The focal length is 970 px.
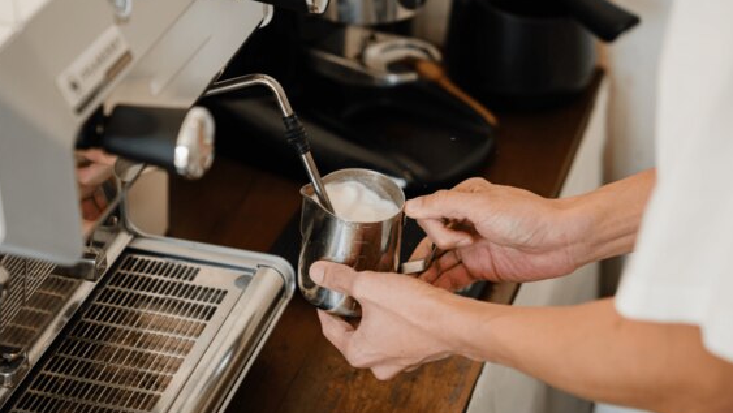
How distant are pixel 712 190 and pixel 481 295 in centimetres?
47

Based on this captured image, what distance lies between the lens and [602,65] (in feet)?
4.75

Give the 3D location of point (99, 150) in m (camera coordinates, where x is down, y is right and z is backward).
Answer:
(-0.03, -0.15, -0.54)

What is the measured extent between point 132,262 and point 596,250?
1.34 ft

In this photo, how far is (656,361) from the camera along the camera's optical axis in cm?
57

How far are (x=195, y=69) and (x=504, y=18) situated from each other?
66 cm

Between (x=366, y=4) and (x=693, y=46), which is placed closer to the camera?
(x=693, y=46)

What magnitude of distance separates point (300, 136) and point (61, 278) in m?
0.24

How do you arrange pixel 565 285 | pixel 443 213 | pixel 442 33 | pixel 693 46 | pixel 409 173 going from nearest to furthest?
pixel 693 46 < pixel 443 213 < pixel 409 173 < pixel 565 285 < pixel 442 33

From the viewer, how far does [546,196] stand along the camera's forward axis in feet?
3.75

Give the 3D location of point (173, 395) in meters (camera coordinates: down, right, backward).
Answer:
(0.14, -0.15, -0.73)

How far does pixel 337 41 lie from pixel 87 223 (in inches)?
30.1

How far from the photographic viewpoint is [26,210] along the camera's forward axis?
493 mm

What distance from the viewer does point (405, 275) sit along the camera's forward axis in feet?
2.52

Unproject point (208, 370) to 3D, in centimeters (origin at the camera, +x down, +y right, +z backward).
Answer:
(13, -12, -75)

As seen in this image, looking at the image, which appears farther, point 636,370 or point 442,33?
point 442,33

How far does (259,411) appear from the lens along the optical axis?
85cm

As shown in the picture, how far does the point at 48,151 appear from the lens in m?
0.49

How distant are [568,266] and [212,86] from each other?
0.37 metres

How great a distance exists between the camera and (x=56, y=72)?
48 centimetres

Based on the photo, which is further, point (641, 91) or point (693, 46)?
point (641, 91)

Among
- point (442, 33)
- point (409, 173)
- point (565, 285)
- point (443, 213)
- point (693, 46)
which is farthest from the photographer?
point (442, 33)

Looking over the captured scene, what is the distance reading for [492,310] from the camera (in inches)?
26.7
